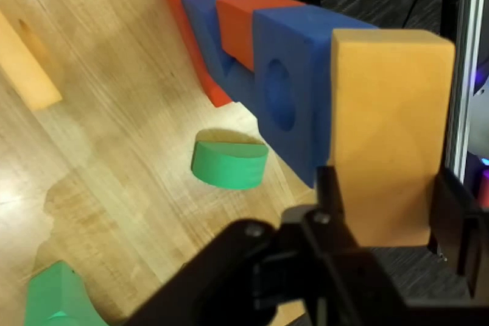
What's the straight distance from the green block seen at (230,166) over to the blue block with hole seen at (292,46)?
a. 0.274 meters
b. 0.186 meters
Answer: a. 0.274 meters
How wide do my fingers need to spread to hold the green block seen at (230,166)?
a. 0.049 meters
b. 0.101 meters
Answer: a. 0.049 meters
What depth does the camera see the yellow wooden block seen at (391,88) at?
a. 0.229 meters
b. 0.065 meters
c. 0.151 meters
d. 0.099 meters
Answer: c. 0.151 meters
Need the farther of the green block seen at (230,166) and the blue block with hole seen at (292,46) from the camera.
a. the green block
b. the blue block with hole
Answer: a. the green block
